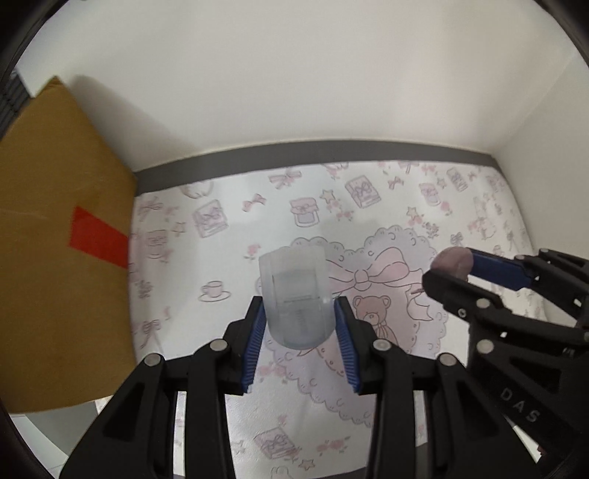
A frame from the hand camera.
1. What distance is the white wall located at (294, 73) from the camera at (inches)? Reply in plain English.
In camera coordinates, the white wall located at (294, 73) has a depth of 7.3 inches.
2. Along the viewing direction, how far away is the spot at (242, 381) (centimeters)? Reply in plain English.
The depth of the spot at (242, 381) is 6.5 centimeters.
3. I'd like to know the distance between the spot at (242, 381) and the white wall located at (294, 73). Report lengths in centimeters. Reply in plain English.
The spot at (242, 381) and the white wall located at (294, 73) sit about 25.3 centimeters from each other.
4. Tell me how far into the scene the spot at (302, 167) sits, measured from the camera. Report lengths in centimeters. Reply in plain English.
The spot at (302, 167) sits 26.9 centimeters from the camera.
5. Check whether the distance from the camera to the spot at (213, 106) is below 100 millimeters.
Nope
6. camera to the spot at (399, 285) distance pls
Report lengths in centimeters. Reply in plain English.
In camera coordinates, the spot at (399, 285) has a depth of 22.5 centimeters.
